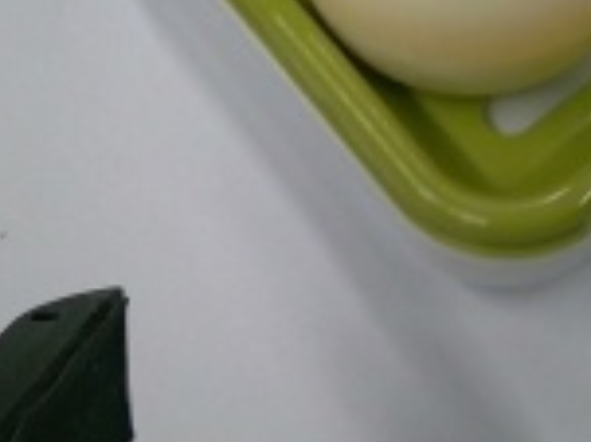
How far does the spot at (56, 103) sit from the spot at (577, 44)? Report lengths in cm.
Around 11.2 centimetres, point to point.

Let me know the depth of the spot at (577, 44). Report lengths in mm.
Its depth is about 144 millimetres.

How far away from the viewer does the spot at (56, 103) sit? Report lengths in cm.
Somewhere near 19.4 centimetres.

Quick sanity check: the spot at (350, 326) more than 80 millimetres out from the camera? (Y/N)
Y

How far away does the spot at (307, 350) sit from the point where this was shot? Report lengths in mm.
Around 164 millimetres.

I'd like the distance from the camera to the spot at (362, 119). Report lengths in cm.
Close to 14.1 centimetres.

